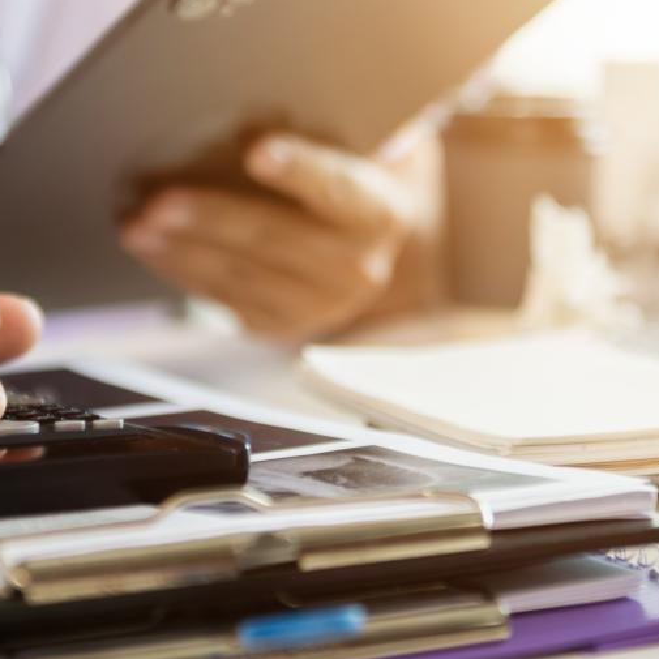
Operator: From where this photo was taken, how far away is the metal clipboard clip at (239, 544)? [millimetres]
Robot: 533 mm
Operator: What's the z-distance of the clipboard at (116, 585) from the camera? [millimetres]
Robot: 522 mm
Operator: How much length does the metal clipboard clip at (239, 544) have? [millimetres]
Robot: 106 mm
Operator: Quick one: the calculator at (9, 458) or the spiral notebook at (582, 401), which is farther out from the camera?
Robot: the spiral notebook
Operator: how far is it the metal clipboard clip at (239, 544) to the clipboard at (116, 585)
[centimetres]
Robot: 3.0 cm
